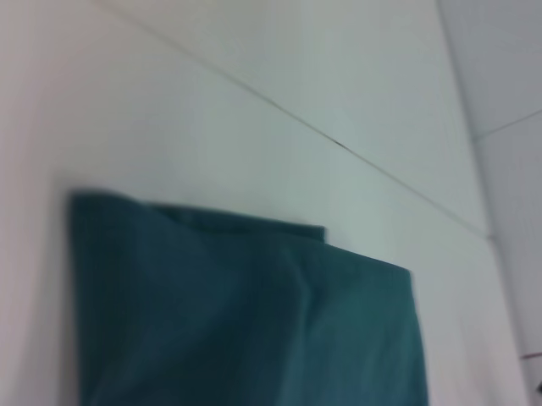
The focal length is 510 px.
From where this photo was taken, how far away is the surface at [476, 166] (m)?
0.915
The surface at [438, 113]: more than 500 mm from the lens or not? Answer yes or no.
yes
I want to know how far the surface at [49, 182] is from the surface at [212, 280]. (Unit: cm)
9.9
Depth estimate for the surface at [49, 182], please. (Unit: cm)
26.0
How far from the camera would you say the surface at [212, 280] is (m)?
0.290
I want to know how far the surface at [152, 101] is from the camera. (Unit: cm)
33.6
